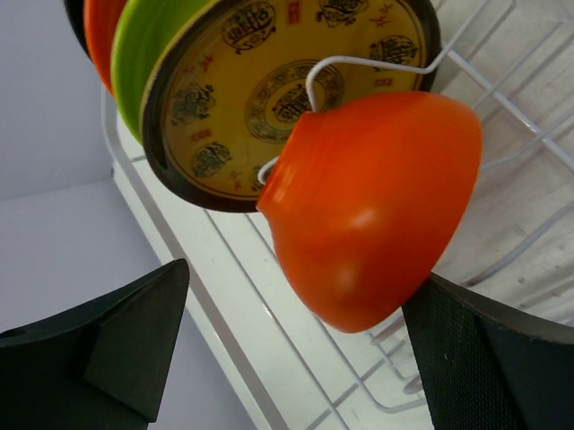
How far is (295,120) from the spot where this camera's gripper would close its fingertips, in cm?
8.0

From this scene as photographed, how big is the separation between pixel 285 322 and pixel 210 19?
12.58 inches

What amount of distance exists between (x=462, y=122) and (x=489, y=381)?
77 mm

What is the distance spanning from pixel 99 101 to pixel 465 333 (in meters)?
0.642

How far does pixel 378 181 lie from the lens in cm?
11.1

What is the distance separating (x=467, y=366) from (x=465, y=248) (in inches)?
5.33

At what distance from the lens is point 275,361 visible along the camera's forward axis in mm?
427

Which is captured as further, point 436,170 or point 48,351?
point 436,170

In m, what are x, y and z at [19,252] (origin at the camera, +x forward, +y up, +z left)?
(0.580, -0.053, 0.458)

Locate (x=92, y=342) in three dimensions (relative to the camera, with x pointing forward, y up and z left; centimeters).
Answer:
(8.0, -2.8, 4.6)

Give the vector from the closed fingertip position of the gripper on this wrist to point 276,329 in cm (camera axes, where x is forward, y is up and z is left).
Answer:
(25.2, -10.6, 1.9)

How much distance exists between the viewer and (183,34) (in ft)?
0.406

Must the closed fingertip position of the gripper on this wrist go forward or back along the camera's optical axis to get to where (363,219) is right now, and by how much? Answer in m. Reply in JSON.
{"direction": "back", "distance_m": 0.038}

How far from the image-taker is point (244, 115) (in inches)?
6.78

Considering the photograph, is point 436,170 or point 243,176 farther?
point 243,176

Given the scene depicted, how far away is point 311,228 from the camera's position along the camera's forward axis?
0.127m

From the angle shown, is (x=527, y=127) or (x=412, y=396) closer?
(x=527, y=127)

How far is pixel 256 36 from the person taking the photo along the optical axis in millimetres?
137

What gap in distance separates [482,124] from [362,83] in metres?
0.070

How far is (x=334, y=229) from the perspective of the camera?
119 millimetres

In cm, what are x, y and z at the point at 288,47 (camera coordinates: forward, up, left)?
(14.6, 7.2, 0.2)

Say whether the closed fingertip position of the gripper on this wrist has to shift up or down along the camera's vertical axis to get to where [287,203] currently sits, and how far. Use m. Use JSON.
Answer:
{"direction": "up", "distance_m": 0.024}

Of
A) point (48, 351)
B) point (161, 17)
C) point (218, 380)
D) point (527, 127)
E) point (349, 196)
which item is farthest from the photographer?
point (218, 380)

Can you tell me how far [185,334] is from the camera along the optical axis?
2.016ft

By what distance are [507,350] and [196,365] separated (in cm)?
60.1

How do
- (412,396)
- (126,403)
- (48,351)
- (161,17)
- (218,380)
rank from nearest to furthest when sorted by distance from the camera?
(48,351) < (126,403) < (161,17) < (412,396) < (218,380)

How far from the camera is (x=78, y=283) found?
0.592 metres
